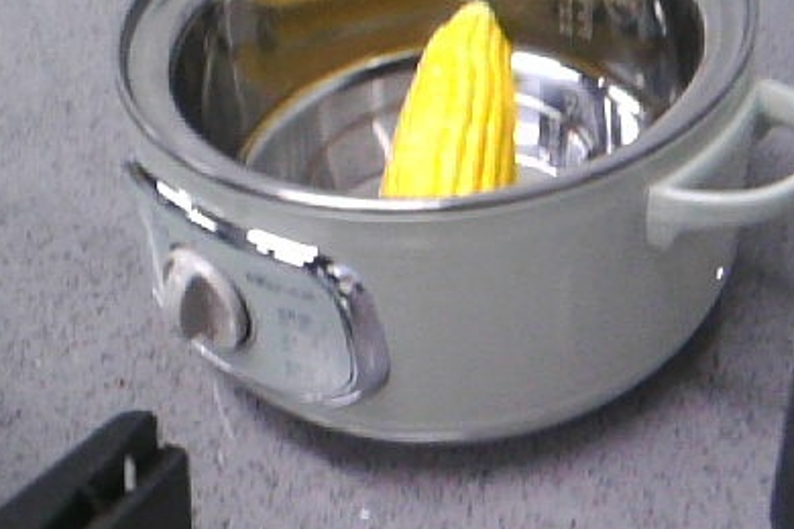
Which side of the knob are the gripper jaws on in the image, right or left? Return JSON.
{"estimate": "right"}

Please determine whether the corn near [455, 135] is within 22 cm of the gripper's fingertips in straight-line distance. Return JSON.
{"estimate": false}

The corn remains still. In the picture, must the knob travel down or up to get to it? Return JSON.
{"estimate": "up"}

